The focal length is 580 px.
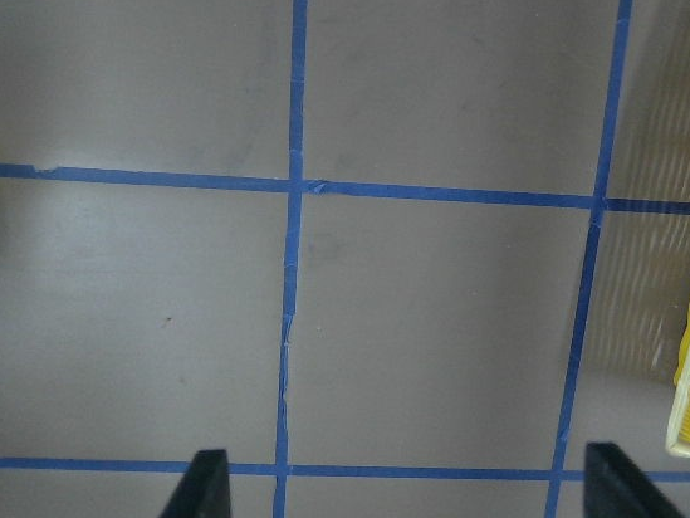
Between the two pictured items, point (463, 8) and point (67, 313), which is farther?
point (67, 313)

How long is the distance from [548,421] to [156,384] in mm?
328

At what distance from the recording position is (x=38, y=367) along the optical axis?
469 millimetres

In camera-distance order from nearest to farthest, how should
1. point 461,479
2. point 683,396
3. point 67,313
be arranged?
point 683,396 → point 67,313 → point 461,479

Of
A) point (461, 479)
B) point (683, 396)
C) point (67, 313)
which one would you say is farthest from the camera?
point (461, 479)

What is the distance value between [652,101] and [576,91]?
61 millimetres

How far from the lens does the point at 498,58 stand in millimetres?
427

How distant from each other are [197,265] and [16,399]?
0.18 meters

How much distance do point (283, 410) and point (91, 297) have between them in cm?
17.6

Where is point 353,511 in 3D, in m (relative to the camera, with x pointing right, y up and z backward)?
(0.008, -0.218, -0.510)

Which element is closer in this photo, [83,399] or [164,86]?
[164,86]

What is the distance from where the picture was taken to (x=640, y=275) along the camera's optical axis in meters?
0.47

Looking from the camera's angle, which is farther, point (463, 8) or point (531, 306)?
point (531, 306)

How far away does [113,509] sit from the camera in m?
0.50

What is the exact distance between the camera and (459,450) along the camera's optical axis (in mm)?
501

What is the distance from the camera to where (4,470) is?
48.8 cm

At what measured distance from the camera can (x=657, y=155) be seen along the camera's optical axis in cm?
44.8

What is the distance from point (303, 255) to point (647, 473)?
0.36m

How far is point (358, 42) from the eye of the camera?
1.380 ft

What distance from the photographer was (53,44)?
1.356ft

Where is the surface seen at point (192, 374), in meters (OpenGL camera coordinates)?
(-0.122, -0.092, -0.475)

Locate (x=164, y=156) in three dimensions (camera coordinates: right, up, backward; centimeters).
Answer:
(-13.4, 7.6, -43.4)

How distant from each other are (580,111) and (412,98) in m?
0.13
